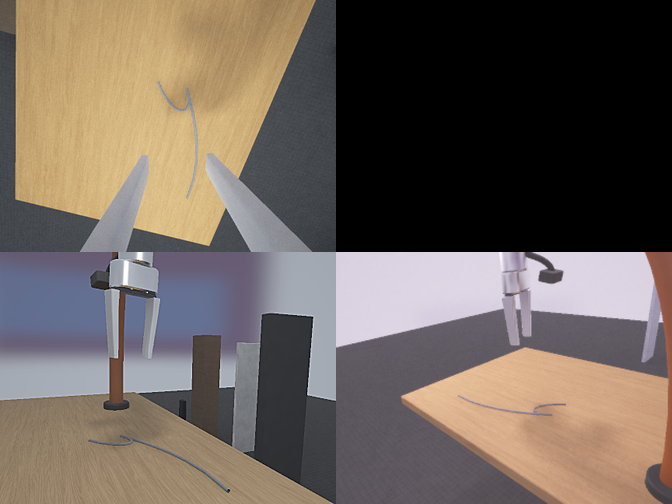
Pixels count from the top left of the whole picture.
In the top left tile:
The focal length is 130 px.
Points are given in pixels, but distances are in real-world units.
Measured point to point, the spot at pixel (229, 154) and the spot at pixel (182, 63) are 27 cm apart.
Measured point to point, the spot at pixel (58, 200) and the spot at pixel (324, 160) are 182 cm apart.
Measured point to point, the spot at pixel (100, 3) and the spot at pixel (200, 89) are 29 cm apart.
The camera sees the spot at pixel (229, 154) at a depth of 36 cm.
